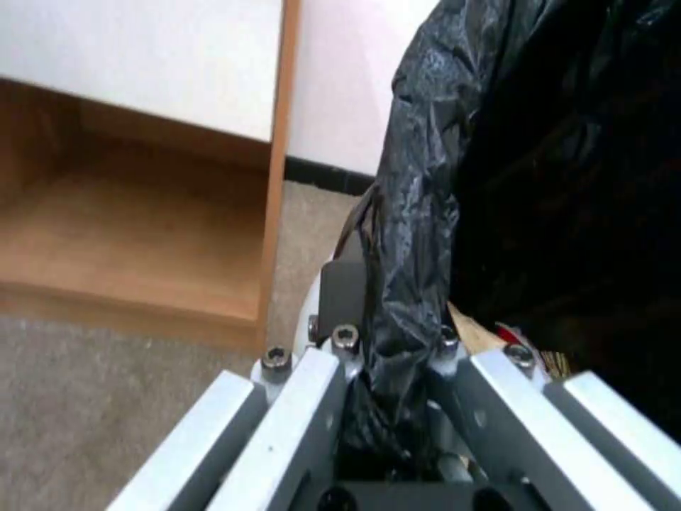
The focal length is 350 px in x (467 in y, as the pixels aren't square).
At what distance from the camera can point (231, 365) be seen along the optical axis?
495mm

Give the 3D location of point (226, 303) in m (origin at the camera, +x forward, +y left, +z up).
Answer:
(0.473, 0.153, -0.049)

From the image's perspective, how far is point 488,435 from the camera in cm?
8.3

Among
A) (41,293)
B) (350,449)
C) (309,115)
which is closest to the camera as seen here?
(350,449)

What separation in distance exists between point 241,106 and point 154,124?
0.407m

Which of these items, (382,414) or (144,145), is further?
(144,145)

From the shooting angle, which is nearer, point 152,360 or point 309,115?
point 152,360

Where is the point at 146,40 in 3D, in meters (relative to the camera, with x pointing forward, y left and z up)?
(0.292, 0.163, 0.136)

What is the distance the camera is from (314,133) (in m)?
0.764

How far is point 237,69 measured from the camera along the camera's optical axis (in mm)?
308

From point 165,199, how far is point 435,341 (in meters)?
0.572

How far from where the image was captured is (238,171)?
25.95 inches

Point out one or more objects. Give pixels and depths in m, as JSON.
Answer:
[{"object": "black bag liner", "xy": [404, 283], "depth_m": 0.095}]

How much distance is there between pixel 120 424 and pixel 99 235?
0.205 m

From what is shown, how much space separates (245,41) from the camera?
297mm

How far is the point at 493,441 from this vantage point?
0.081 metres

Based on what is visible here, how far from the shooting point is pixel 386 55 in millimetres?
690

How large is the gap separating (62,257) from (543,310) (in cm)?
55.0
